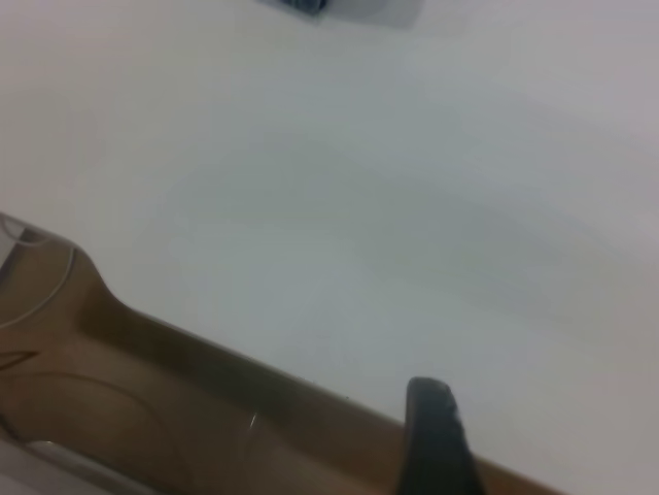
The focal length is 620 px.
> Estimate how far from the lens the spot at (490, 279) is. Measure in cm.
Approx. 38.9 cm.
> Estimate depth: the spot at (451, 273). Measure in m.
Approx. 0.392 m.
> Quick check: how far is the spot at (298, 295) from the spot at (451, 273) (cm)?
Approx. 9.7 cm.
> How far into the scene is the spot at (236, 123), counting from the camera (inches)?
Approx. 16.9 in.
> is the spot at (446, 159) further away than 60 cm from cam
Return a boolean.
False
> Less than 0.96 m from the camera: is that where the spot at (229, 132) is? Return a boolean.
True
